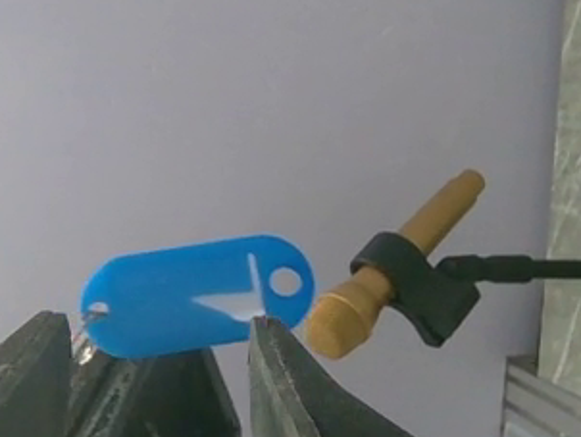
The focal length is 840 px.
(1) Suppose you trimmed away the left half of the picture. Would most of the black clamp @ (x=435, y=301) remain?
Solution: yes
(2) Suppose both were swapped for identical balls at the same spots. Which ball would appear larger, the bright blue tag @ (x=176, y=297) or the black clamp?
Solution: the bright blue tag
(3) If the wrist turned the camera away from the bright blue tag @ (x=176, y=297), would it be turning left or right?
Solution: right
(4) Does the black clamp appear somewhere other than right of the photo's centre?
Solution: no
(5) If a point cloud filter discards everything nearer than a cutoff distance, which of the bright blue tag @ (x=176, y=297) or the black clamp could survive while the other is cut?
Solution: the black clamp
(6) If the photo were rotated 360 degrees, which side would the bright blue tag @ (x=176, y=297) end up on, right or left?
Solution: left
